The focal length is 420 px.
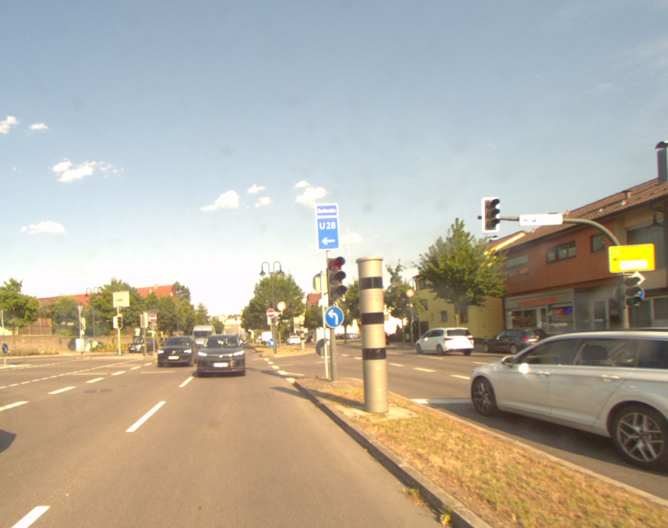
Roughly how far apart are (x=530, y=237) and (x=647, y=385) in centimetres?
3076

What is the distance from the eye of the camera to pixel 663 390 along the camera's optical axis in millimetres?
4867

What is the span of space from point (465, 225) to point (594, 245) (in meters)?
7.51

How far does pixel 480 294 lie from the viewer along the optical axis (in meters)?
31.0

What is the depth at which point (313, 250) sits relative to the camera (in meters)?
11.7

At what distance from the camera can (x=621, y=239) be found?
25.5m

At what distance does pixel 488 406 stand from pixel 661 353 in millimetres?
2761

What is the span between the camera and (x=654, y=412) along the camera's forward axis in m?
4.79

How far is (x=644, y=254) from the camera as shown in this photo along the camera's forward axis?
19685 millimetres

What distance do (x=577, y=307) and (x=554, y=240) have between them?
13.9 ft

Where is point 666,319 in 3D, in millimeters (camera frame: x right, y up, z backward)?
(14876, -2936, -23276)

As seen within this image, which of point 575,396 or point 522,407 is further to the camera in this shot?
point 522,407

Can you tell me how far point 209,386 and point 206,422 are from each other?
5480mm

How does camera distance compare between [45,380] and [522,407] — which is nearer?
[522,407]

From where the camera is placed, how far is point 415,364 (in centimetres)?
2043

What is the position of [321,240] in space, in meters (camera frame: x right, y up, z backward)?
(-0.47, 0.59, -11.92)

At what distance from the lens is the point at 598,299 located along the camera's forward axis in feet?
91.7

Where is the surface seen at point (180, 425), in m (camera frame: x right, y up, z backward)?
(-2.83, -2.95, -6.96)

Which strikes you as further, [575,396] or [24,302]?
[24,302]

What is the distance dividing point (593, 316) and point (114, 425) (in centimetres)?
2835

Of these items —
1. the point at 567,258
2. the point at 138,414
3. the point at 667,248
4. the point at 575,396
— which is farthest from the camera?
the point at 567,258

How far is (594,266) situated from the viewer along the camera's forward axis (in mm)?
26658

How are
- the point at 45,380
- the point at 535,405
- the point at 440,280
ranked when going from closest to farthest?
the point at 535,405 → the point at 45,380 → the point at 440,280
